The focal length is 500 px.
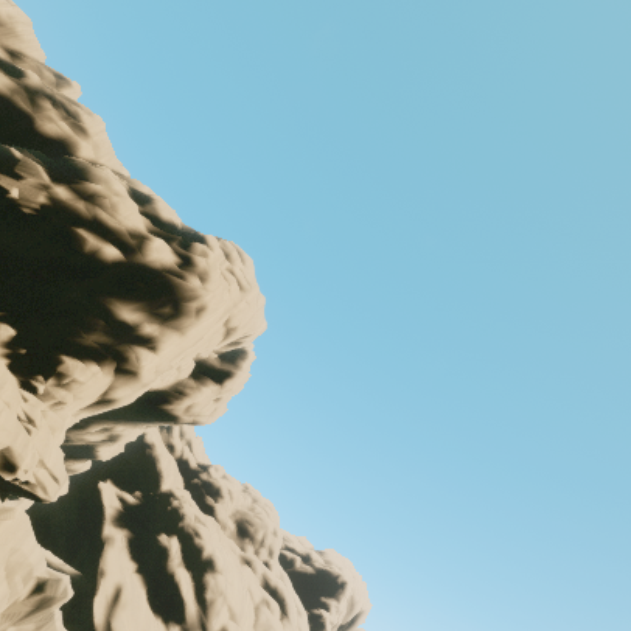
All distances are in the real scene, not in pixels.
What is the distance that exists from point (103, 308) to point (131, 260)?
264cm

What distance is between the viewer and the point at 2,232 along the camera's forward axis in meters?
19.6

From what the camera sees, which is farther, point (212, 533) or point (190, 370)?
point (212, 533)

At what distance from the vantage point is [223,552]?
3857cm

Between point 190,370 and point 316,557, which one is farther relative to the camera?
point 316,557

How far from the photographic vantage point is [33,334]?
777 inches

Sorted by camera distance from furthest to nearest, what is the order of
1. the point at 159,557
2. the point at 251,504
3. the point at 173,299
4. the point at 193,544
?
1. the point at 251,504
2. the point at 193,544
3. the point at 159,557
4. the point at 173,299

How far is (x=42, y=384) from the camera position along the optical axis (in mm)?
19192

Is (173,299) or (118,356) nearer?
(118,356)

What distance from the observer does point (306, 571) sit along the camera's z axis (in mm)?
59791

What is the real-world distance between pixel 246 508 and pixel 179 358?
3101cm

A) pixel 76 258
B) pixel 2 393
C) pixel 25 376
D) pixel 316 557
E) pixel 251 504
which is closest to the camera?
pixel 2 393

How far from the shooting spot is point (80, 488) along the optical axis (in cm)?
3868

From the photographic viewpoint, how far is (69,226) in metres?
20.7

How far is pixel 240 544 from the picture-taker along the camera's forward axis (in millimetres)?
45771

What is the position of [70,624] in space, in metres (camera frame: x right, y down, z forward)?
(-14.58, 18.25, 26.59)

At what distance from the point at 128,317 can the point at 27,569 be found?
10810 mm

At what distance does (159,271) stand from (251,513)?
35.2m

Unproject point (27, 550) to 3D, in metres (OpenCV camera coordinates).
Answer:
(-10.01, 8.13, 15.70)

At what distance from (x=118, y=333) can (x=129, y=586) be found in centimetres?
1807

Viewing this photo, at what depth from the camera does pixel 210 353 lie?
3357cm

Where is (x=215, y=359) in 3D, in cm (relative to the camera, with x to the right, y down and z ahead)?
(-710, 319, 3367)

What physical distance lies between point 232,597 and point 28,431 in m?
24.1
